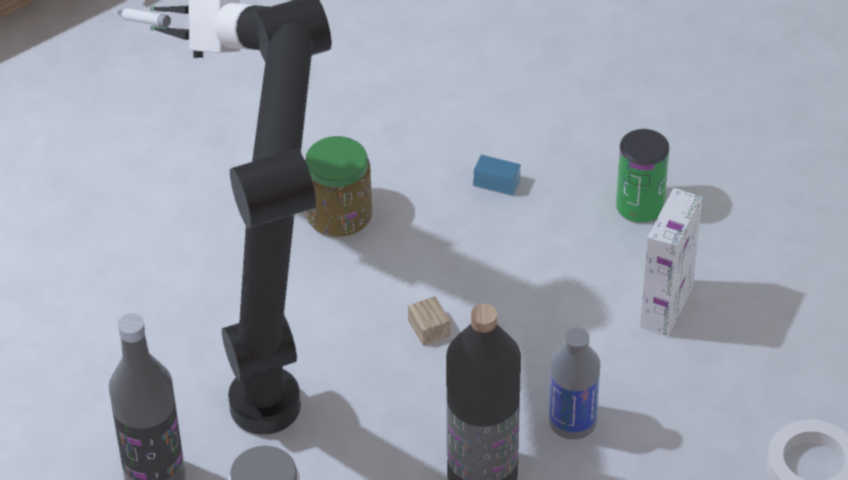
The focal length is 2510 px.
farther from viewpoint the can near (x=642, y=175) vs pixel (x=245, y=197): The can near (x=642, y=175).
farther from camera (pixel (x=807, y=115) vs pixel (x=281, y=210)): Pixel (x=807, y=115).
the jar near (x=340, y=186) depth: 3.3 m.
range to pixel (x=174, y=344): 3.3 m.
sensor-to-bottle near (x=483, y=400) distance: 2.9 m.
measured depth of pixel (x=354, y=141): 3.3 m.
